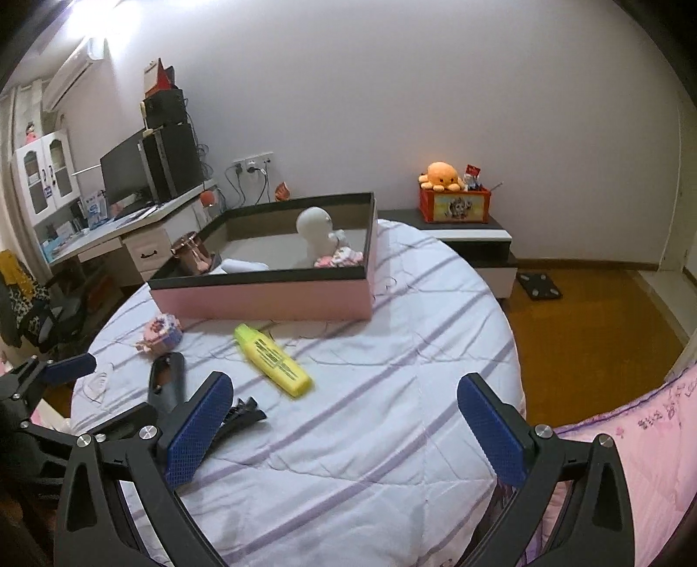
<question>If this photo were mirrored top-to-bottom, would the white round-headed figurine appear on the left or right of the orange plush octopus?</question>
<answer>left</answer>
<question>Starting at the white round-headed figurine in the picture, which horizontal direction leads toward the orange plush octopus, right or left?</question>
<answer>right</answer>
